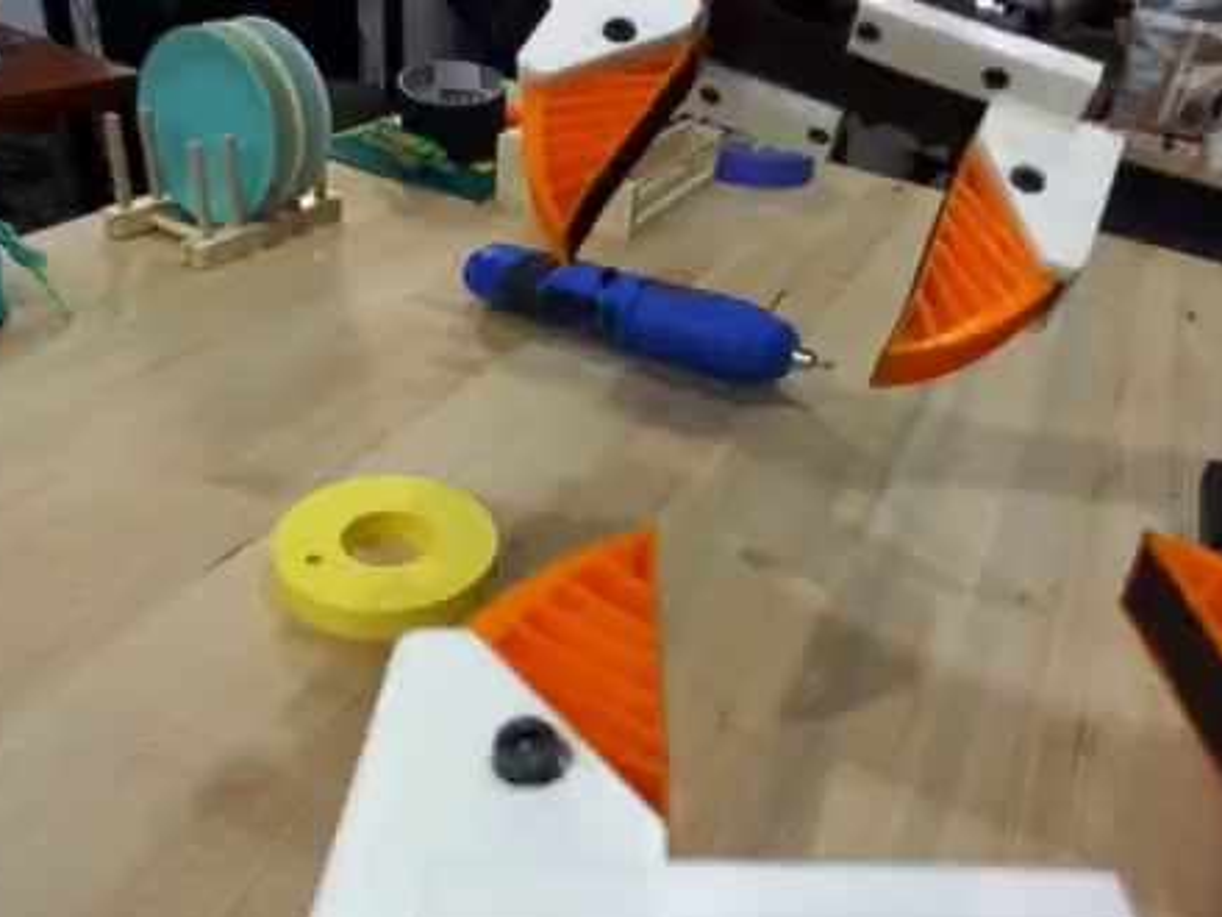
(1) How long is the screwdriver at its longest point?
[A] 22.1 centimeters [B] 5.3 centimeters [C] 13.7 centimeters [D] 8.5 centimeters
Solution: [A]
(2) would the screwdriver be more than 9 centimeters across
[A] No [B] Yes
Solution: [A]
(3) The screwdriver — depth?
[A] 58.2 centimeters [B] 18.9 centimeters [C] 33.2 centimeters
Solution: [A]
